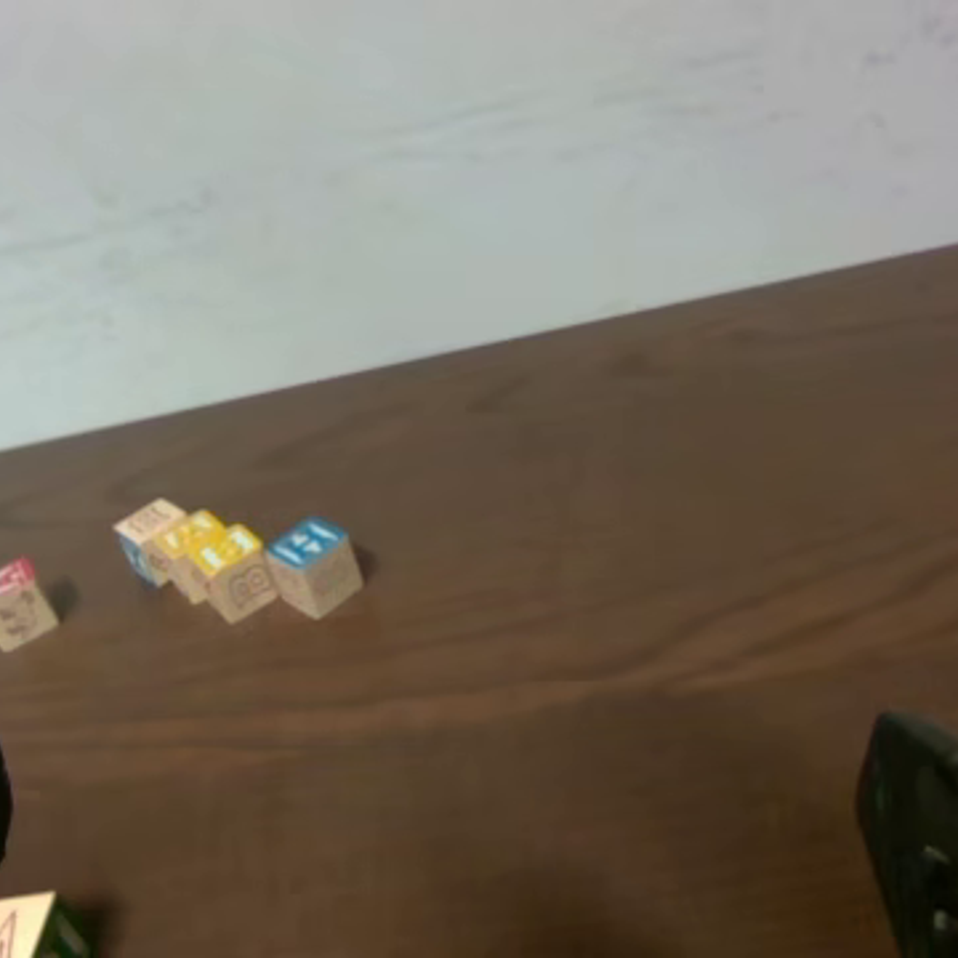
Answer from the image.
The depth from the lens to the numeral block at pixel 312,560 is 38.0 centimeters.
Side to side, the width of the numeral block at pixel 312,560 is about 4.2 centimeters.
